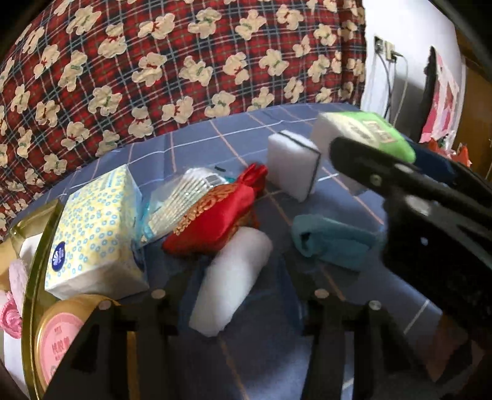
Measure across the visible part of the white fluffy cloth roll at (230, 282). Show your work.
True span ≈ 3.0 cm
Edge pixels: (207, 267), (248, 293)
Apparent span = √((248 - 207)² + (293 - 267)²) = 49 px
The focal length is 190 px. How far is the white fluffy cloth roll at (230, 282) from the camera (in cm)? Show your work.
Depth = focal length · true span / apparent span = 190 · 3.0 / 49 = 11.6 cm
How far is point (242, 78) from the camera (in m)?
0.35
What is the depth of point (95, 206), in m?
0.13
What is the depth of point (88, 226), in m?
0.11
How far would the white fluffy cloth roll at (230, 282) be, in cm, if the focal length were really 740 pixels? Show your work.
Depth = focal length · true span / apparent span = 740 · 3.0 / 49 = 45.3 cm
